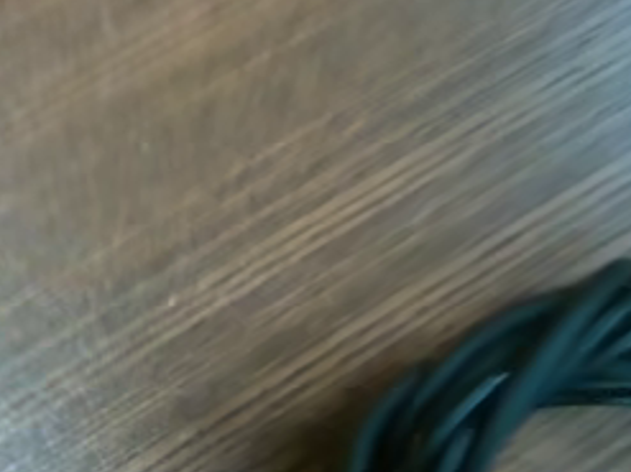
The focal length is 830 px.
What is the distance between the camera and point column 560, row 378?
Approx. 14.0 centimeters
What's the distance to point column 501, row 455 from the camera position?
Approx. 14.4 centimeters
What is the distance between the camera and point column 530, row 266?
Approx. 14.7 centimeters
